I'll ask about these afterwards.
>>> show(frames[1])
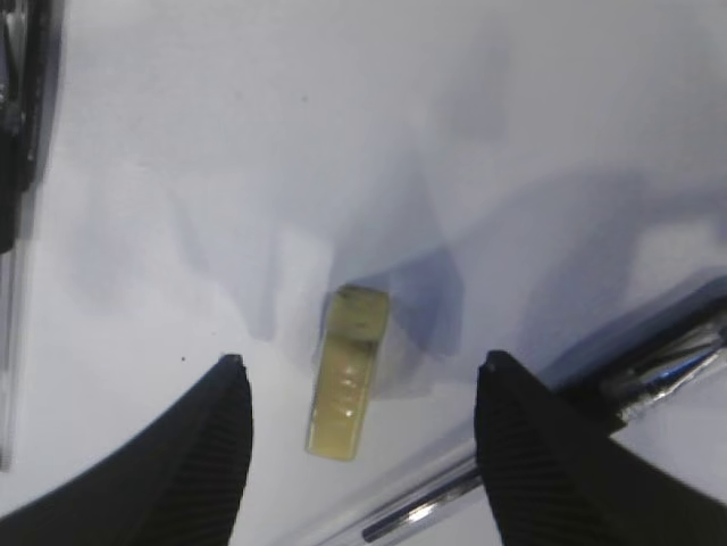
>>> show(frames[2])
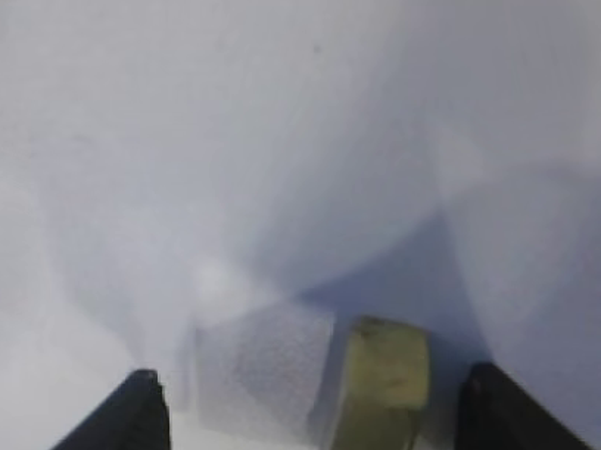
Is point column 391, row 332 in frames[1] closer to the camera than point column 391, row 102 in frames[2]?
no
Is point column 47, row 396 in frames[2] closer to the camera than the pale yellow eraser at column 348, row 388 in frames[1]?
no
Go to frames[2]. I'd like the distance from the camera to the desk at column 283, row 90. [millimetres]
107
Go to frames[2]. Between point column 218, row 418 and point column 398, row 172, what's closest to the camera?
point column 398, row 172
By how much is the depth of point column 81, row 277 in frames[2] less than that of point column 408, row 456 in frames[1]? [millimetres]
22
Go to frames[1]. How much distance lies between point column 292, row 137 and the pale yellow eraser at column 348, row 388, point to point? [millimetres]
55
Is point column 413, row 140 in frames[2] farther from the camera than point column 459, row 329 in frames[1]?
no
